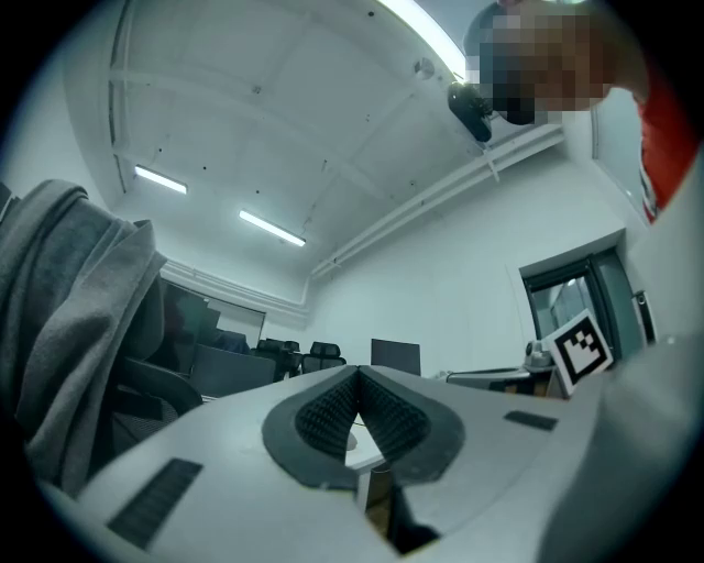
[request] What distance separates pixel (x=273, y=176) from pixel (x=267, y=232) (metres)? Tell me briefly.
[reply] Around 1.34 m, point to point.
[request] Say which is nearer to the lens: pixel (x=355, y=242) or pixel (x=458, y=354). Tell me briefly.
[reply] Looks like pixel (x=458, y=354).
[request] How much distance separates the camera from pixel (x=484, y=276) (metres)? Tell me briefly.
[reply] 1.39 m, roughly.
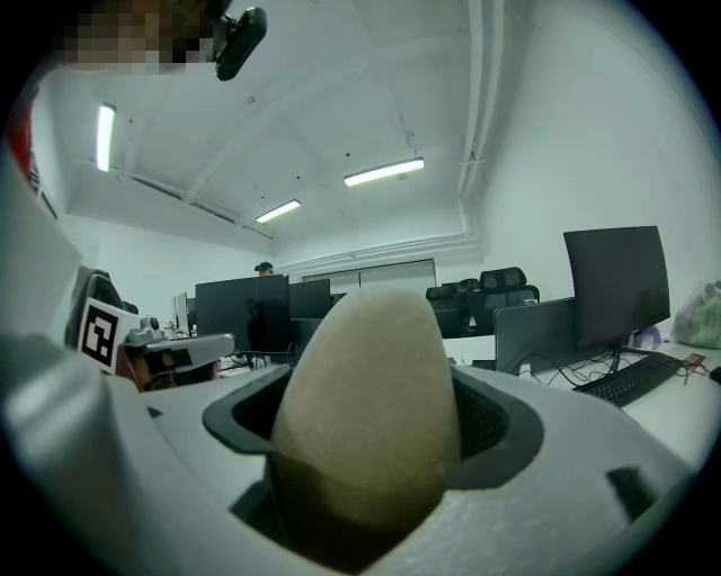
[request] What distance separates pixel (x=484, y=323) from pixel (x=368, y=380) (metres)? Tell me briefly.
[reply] Around 1.44 m, point to point.
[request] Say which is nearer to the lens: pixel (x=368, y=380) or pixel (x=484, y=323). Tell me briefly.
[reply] Looks like pixel (x=368, y=380).
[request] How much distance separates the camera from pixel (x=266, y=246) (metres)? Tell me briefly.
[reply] 4.69 m, roughly.
